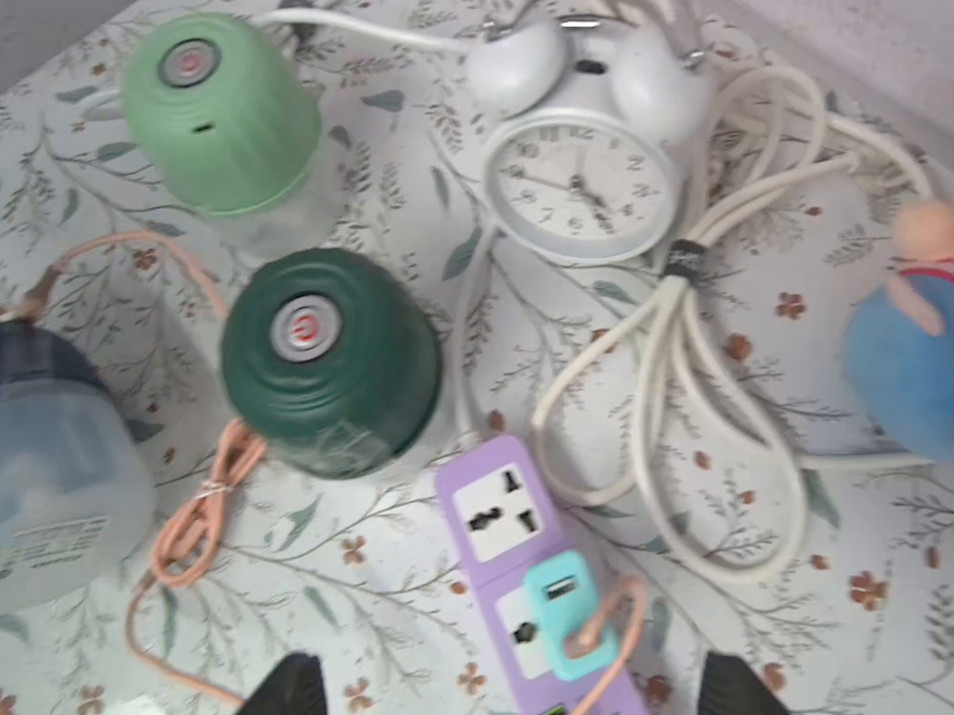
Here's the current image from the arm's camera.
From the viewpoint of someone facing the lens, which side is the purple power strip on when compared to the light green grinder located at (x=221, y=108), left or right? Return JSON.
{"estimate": "left"}
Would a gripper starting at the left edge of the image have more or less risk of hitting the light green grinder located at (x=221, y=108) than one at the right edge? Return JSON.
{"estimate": "more"}
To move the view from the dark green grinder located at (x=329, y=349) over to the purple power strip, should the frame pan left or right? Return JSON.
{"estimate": "right"}
